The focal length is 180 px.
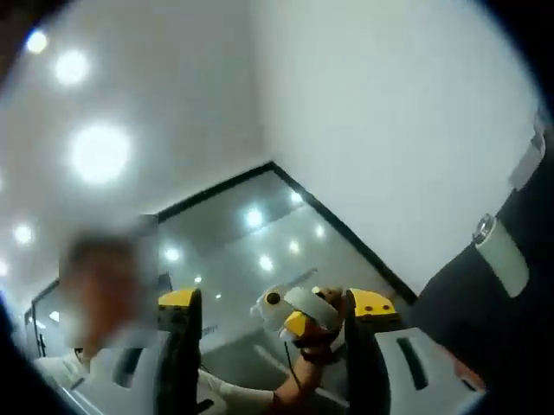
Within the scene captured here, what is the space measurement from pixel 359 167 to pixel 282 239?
64.0 cm

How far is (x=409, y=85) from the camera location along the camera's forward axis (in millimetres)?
413

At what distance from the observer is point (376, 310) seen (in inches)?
2.80

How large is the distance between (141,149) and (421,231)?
5.830 ft

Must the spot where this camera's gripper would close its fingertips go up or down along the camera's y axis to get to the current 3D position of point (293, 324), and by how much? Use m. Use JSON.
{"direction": "down", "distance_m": 0.073}

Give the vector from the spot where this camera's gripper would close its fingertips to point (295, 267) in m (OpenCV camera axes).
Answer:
(0.105, 0.298, 0.893)

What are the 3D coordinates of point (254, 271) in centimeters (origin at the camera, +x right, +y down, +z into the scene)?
(-12.6, 38.1, 102.0)

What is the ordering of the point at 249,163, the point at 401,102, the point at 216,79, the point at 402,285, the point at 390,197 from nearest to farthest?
the point at 401,102
the point at 390,197
the point at 402,285
the point at 216,79
the point at 249,163

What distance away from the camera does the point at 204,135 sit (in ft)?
4.150

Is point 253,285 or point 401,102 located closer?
point 401,102

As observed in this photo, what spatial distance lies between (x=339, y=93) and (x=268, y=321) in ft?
3.027

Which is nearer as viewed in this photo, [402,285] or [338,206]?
[402,285]

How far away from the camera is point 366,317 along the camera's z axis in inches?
2.67

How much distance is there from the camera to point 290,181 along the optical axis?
1503mm

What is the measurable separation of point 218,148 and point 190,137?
26.5 cm

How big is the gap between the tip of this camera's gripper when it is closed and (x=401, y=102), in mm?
739

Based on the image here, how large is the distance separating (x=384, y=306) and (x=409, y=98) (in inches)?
28.63

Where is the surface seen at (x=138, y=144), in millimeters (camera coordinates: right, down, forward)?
(-993, -452, 1002)

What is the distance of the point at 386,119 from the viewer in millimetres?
586

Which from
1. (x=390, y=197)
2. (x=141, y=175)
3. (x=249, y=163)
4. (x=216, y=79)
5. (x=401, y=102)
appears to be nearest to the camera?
(x=401, y=102)

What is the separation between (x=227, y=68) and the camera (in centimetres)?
100.7

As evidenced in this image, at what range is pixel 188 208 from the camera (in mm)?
1399

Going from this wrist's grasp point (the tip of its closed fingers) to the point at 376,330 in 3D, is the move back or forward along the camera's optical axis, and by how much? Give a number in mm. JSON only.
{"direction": "back", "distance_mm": 72}

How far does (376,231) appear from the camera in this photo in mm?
916

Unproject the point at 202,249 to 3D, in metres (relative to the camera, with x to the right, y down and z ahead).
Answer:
(-0.486, 0.286, 1.138)

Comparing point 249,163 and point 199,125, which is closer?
point 199,125

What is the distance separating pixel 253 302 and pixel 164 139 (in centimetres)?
124.8
